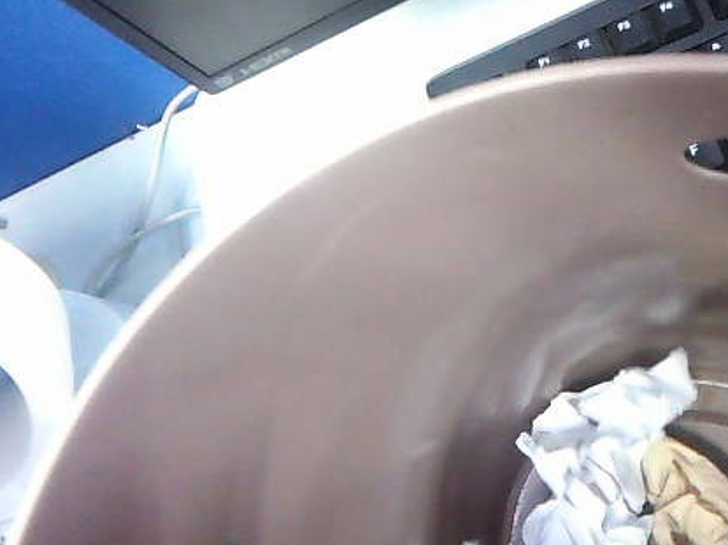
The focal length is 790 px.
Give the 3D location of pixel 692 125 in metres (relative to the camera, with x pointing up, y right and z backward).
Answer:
(0.024, 0.054, -0.126)

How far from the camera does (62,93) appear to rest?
1.653ft

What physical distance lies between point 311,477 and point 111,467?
2.64 inches

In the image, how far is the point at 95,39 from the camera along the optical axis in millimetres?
461

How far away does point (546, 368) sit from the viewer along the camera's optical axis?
0.913 feet

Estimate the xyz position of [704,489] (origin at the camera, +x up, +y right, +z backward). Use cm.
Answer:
(-8.3, 12.9, -29.7)

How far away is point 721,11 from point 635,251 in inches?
7.53

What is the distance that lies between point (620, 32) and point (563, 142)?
0.234 meters

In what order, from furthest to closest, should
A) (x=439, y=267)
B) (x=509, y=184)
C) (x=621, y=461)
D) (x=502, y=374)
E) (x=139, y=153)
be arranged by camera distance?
(x=139, y=153) → (x=621, y=461) → (x=502, y=374) → (x=439, y=267) → (x=509, y=184)

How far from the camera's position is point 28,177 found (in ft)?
1.879

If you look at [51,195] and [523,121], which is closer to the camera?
[523,121]

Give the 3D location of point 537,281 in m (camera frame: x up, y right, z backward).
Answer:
(-0.002, 0.047, -0.214)

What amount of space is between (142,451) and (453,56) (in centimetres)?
31.4

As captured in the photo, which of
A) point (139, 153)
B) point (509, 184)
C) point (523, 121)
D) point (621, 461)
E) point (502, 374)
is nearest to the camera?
point (523, 121)

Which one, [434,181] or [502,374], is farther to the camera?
[502,374]

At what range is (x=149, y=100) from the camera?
1.729 ft

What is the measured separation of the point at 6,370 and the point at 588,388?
255 mm

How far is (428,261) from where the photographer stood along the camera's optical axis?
0.608 ft

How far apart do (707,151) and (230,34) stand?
0.202 metres

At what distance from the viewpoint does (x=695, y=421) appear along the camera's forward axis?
12.07 inches

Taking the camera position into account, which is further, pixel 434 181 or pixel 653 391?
pixel 653 391

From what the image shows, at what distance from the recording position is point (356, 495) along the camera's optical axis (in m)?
0.231

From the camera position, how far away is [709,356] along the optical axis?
276 millimetres
